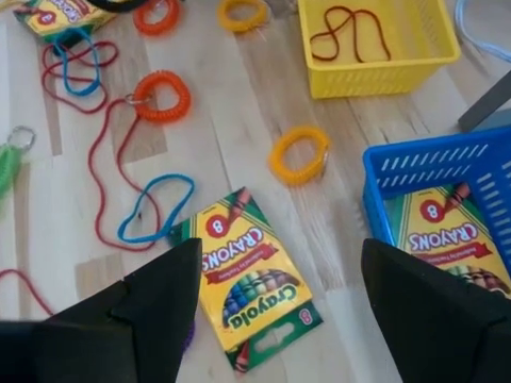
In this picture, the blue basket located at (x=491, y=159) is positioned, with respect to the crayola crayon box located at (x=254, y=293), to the right.
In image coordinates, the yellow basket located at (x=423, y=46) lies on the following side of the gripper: right.
